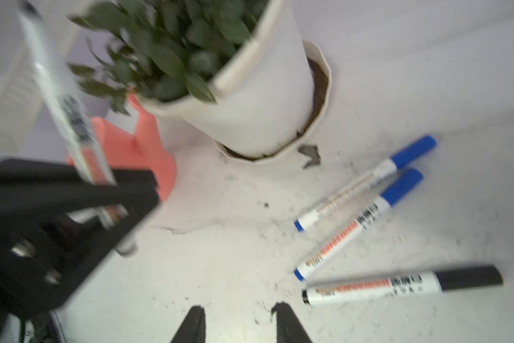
From the jaws, how far left or right is the black cap at (469, 277) in centimeters? Digits only. Use signs: + is right. 16.6
The black cap at (469, 277) is how far from the camera in centimeters? Digits only. 16.2
